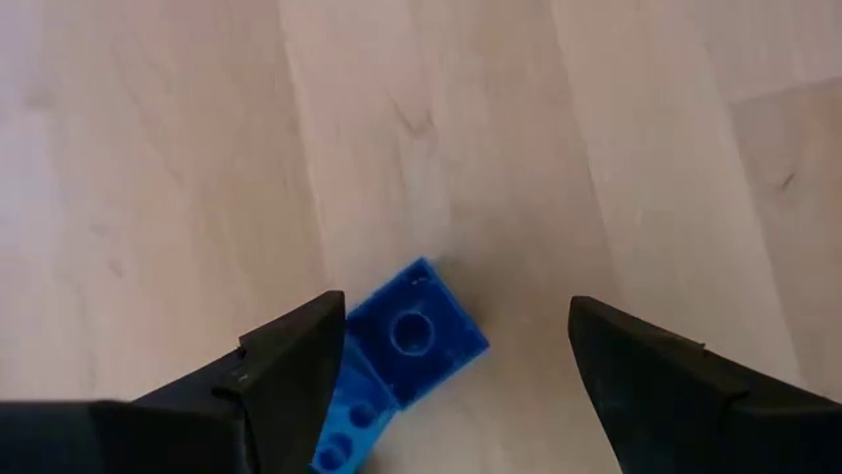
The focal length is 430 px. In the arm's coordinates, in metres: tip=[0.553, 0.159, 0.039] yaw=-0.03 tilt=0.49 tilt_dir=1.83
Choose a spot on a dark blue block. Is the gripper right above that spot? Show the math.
Dark blue block: pixel (419, 333)
Going straight down, the gripper lands at: (466, 313)
Offset right in the picture: about -0.014 m
Offset up in the picture: about -0.005 m
Picture right, in the arm's axes = (cos(yaw), sin(yaw)) = (cos(-0.03), sin(-0.03)) = (1.000, -0.030)
Picture up, in the arm's axes = (-sin(yaw), cos(yaw)) = (0.030, 1.000)
Move = offset right * picture right + offset up * picture up = -0.014 * (1.000, -0.030) + (-0.005) * (0.030, 1.000) = (-0.014, -0.005) m
Target = tip + move = (0.553, 0.159) + (-0.014, -0.005) = (0.539, 0.154) m
Length of the move = sqrt((-0.014)^2 + (-0.005)^2) = 0.015 m
Lined up (within 0.02 m)? 0.015 < 0.02, so yes
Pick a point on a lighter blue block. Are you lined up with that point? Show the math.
Lighter blue block: pixel (345, 424)
Going straight down, the gripper lands at: (466, 313)
Offset right in the picture: about -0.036 m
Offset up in the picture: about -0.032 m
Picture right, in the arm's axes = (cos(yaw), sin(yaw)) = (cos(-0.03), sin(-0.03)) = (1.000, -0.030)
Picture up, in the arm's axes = (-sin(yaw), cos(yaw)) = (0.030, 1.000)
Move = offset right * picture right + offset up * picture up = -0.036 * (1.000, -0.030) + (-0.032) * (0.030, 1.000) = (-0.037, -0.031) m
Target = tip + move = (0.553, 0.159) + (-0.037, -0.031) = (0.516, 0.128) m
Length of the move = sqrt((-0.037)^2 + (-0.031)^2) = 0.048 m
Lined up (within 0.02 m)? 0.048 >= 0.02, so no
